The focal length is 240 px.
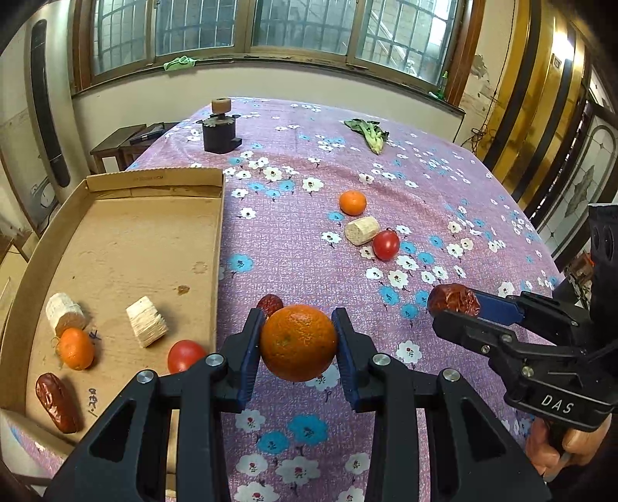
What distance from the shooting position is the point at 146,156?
327 millimetres

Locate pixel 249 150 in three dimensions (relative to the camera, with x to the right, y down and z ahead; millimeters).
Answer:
(-80, -171, 367)

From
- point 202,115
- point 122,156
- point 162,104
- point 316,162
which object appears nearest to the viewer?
point 316,162

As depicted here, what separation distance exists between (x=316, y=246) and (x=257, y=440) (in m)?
0.188

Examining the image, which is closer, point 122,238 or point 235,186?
point 122,238

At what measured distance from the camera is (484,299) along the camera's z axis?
0.129 meters

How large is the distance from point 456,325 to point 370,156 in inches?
15.49

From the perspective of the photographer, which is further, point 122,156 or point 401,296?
point 122,156

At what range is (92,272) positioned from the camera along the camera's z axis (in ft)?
0.559

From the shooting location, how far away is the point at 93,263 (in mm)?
176

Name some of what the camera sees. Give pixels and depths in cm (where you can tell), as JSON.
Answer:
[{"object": "orange tangerine", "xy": [297, 342], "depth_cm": 9.4}, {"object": "green leafy vegetable", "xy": [371, 133], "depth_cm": 45.9}, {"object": "purple flowered cloth", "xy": [425, 193], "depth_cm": 35.6}, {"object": "tomato", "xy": [185, 355], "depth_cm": 13.1}, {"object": "cardboard box", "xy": [115, 247], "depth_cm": 19.6}, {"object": "date", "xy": [57, 402]}]

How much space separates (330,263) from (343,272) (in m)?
0.016

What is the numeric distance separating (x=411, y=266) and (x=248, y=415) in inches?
8.55

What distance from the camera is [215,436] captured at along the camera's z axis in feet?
0.154

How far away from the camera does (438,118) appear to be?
1098 mm

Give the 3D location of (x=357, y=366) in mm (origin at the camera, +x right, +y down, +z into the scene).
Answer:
(21, 40, 75)

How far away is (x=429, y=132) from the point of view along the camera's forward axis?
3.853 feet

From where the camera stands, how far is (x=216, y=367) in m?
0.073
